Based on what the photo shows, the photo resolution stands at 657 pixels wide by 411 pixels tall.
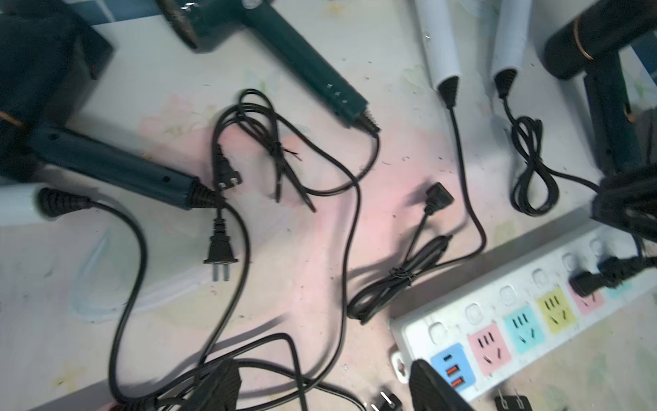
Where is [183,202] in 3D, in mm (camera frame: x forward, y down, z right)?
(214, -2, -128)

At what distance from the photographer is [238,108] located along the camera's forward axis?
0.853 ft

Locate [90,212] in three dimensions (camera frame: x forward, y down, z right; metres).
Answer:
(0.222, 0.006, -0.220)

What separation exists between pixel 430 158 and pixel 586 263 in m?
0.19

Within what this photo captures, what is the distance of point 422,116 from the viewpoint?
306 millimetres

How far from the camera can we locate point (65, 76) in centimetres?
21.3

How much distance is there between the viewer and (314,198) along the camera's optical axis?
10.15 inches

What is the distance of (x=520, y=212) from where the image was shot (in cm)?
29.5

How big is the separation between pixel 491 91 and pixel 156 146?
1.339 ft

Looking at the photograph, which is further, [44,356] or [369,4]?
[369,4]

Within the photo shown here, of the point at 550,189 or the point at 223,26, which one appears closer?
the point at 223,26

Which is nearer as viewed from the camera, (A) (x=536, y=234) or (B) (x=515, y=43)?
(A) (x=536, y=234)

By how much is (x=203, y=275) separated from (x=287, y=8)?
1.011 ft

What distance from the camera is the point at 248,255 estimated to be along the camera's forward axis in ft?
0.76

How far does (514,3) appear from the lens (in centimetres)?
33.5

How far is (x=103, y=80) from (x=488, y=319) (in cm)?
44.1

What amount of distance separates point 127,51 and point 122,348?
0.28 metres

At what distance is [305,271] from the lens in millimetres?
238

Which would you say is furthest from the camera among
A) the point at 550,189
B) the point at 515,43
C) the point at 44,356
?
the point at 515,43

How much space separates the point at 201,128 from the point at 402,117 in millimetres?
228

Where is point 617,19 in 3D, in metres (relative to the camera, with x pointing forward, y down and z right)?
(0.288, -0.193, 0.322)

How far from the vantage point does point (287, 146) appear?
0.877 feet

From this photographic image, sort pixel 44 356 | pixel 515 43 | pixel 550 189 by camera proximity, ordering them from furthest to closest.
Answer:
pixel 515 43 → pixel 550 189 → pixel 44 356
